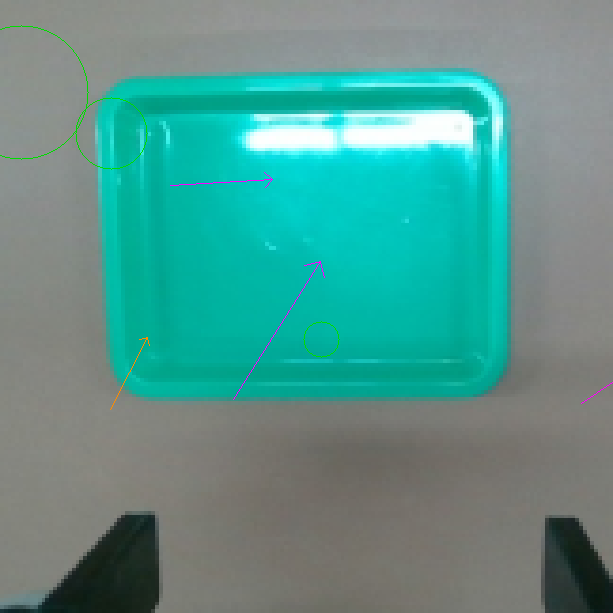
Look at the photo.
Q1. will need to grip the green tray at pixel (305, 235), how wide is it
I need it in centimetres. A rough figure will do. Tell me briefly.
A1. Approximately 33 centimeters.

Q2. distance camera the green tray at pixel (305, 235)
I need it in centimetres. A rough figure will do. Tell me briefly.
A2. Roughly 56 centimeters.

